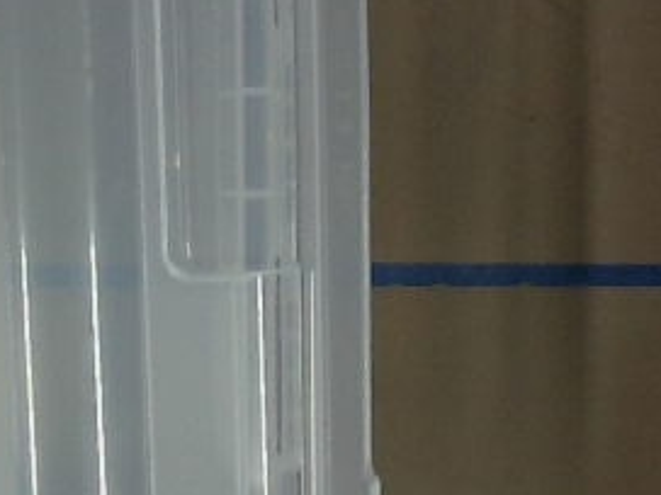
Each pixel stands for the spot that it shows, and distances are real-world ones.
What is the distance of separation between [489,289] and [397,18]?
0.122 m

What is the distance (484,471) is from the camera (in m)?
0.501

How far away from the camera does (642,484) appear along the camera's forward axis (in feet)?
1.668

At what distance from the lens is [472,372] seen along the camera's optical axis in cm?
49.7

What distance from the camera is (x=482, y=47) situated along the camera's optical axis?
0.487m

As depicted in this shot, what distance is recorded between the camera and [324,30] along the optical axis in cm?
29.3

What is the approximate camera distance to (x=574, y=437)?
504mm

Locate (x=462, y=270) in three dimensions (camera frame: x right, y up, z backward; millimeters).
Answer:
(56, -10, -493)

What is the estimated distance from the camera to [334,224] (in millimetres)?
297

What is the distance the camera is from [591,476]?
506 mm

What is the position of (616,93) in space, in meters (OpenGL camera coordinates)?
(0.118, 0.064, -0.494)

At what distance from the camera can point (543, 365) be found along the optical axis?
19.68 inches

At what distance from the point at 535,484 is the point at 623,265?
0.335 ft

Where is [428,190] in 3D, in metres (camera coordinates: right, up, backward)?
(0.041, 0.024, -0.489)
